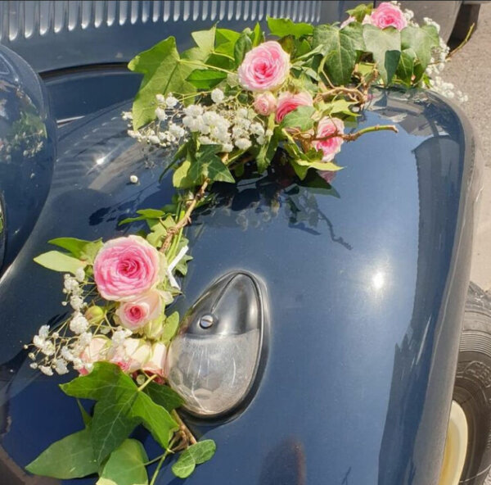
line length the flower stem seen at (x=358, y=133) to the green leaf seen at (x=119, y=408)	36.6cm
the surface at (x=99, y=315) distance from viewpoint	101.7cm
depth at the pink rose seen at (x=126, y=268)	99.4cm
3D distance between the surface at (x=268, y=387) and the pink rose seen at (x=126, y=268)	16.1cm
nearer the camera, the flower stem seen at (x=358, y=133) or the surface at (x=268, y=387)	the surface at (x=268, y=387)
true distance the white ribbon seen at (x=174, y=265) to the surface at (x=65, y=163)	26.4cm
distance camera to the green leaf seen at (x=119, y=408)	97.7cm
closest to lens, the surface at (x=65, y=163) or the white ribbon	the white ribbon
